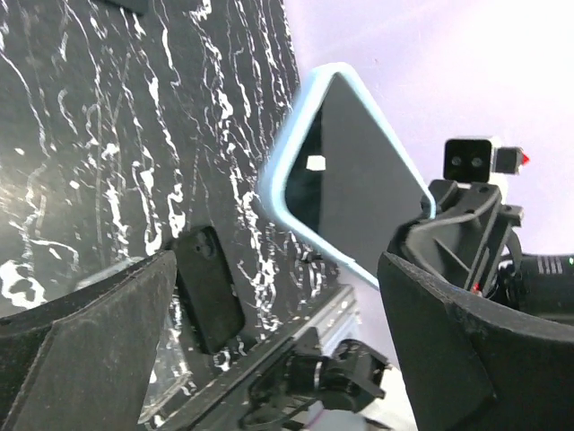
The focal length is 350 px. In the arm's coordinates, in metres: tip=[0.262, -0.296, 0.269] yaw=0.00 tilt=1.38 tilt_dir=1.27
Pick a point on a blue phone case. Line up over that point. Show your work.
Blue phone case: pixel (311, 93)
Going straight down, the gripper lands at: (23, 296)
Gap right in the image ≈ -0.017 m, ignoring height (the point only appears right of the landing spot because of the viewpoint)
Gap up in the image ≈ 0.062 m
Image right, in the arm's axes = (cos(yaw), sin(yaw)) = (cos(0.00), sin(0.00)) = (1.000, 0.000)
Image up, in the arm's axes = (-sin(yaw), cos(yaw)) = (0.000, 1.000)
Move = gap right × image right + gap up × image up = -0.017 × (1.000, 0.000) + 0.062 × (0.000, 1.000) = (-0.017, 0.062) m
New position = tip + move = (0.262, -0.296) + (-0.017, 0.062) = (0.245, -0.234) m
Length of the move = √((-0.017)² + 0.062²) = 0.064 m
Lined up to begin with (within 0.02 m)? 0.064 ≥ 0.02, so no
